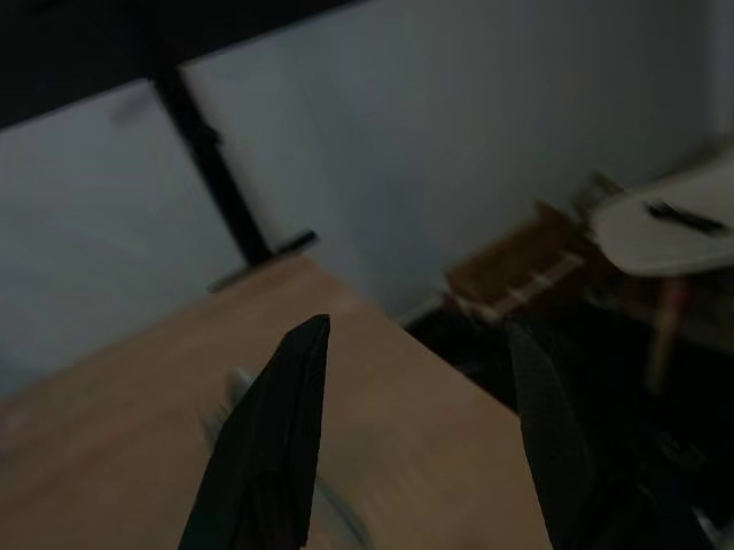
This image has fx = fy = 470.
In this image, the depth of the spot at pixel (410, 372) is roughly 32.1 cm.
Seen from the camera, the spot at pixel (669, 235) lies further off than the spot at pixel (350, 317) by about 41.8 cm.
The camera is separated from the spot at pixel (570, 356) by 8.6 cm.
